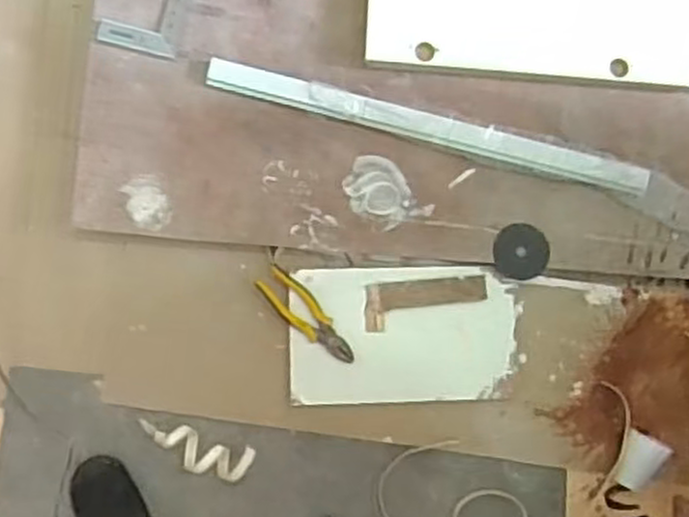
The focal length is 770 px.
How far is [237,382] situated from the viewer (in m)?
1.326

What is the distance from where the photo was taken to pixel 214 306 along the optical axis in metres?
1.318

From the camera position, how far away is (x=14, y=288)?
1.285 metres

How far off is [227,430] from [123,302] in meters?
0.284

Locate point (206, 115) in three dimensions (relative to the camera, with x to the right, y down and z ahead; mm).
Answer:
(-239, -246, 1306)

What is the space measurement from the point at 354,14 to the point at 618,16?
18.35 inches

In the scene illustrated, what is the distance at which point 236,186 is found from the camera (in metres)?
1.318

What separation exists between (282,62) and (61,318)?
58.6 centimetres

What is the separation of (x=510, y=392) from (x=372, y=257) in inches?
13.55

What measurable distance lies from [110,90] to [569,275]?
86.8 centimetres

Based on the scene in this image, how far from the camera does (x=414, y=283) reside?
1.339 m

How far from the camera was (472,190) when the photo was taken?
4.485ft

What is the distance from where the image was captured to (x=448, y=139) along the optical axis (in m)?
1.346

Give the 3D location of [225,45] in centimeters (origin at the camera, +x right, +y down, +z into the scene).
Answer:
(-20.8, -36.9, 131.8)

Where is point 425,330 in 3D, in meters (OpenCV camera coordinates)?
(0.140, 0.126, 1.351)

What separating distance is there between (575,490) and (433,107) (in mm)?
720

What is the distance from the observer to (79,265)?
1.293 metres

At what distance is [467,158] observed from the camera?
135.8cm

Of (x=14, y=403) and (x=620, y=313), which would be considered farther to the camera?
(x=620, y=313)
